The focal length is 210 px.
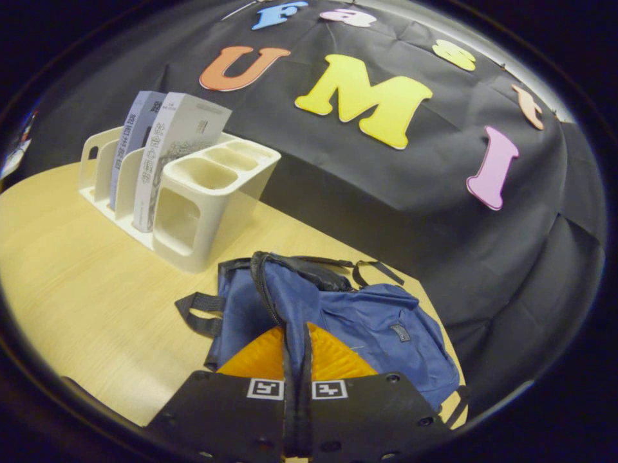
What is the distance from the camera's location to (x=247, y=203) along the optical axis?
33.8cm

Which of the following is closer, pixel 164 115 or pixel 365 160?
pixel 164 115

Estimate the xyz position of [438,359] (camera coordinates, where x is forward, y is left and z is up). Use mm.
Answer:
(230, -217, -225)

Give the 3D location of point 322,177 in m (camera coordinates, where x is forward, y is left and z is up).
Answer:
(0.578, -0.041, 0.173)

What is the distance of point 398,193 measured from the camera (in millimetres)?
549

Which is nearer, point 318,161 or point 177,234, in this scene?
point 177,234

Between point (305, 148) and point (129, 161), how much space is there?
458 mm

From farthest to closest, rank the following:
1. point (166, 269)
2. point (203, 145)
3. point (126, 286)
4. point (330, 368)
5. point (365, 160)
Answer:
point (365, 160) > point (203, 145) > point (166, 269) > point (126, 286) > point (330, 368)

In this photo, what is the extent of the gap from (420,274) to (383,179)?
38.6 cm

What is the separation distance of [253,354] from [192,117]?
345mm

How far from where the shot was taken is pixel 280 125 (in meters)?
0.565

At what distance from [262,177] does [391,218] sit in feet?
1.317

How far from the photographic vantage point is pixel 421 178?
0.523 metres

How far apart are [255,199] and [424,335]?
0.415 m

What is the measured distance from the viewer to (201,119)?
0.882ft

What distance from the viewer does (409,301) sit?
33.2cm

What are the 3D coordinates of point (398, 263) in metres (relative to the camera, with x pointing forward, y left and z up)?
(0.651, -0.298, -0.113)

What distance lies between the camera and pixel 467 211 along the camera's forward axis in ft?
1.677

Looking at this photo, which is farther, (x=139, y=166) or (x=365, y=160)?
(x=365, y=160)

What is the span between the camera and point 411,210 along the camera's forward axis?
557mm

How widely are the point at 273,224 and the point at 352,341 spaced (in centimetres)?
39.3

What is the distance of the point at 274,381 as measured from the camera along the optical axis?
2.46 inches

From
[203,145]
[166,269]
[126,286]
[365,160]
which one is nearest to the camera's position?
[126,286]
